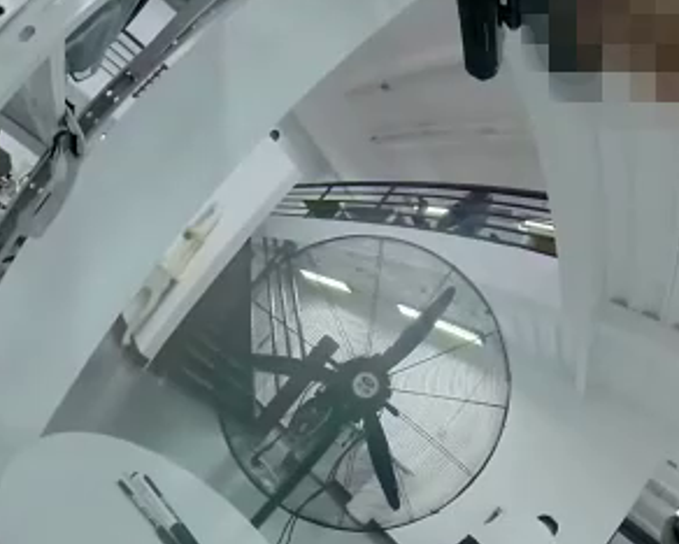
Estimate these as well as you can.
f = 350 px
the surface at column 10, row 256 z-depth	0.46 metres
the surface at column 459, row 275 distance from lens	0.96 metres
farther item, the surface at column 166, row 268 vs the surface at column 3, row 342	the surface at column 166, row 268
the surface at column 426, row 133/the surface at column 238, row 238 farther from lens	the surface at column 426, row 133
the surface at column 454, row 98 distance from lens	4.93 metres
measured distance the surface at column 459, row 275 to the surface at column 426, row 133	4.97 metres
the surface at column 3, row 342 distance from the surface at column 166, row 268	2.48 metres
